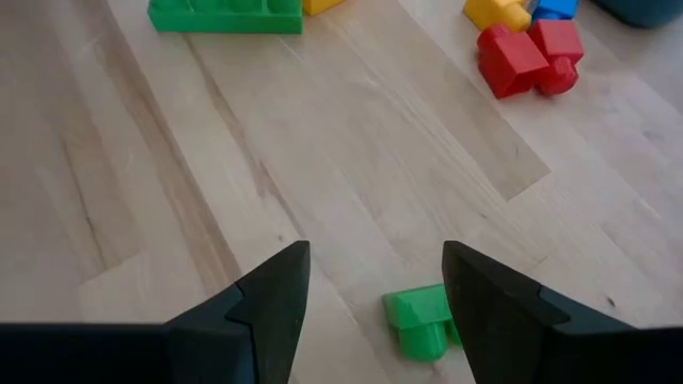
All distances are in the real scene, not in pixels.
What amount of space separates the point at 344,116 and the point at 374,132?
0.089 ft

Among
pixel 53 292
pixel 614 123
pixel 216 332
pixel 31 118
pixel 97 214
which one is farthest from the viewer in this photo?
pixel 614 123

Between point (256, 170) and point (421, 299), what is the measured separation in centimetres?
14.4

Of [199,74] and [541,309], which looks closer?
[541,309]

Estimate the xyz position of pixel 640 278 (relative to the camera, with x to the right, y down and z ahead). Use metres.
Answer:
(0.204, 0.058, 0.235)

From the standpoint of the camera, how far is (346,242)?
235 millimetres

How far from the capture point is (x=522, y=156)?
268 mm

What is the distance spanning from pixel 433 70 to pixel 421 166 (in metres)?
0.10

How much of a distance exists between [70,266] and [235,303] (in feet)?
0.72

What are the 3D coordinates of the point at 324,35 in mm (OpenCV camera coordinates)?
(-17, -142, 306)

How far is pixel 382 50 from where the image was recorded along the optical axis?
30.2 centimetres

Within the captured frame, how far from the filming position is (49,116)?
0.855 feet

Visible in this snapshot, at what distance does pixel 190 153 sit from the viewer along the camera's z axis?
25.5 cm

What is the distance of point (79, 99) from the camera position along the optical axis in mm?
268

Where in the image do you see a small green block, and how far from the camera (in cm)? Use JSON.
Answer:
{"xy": [419, 318], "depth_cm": 19.0}

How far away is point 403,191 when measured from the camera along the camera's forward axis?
0.25 metres

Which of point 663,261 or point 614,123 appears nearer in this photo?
point 663,261

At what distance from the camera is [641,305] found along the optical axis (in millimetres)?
228
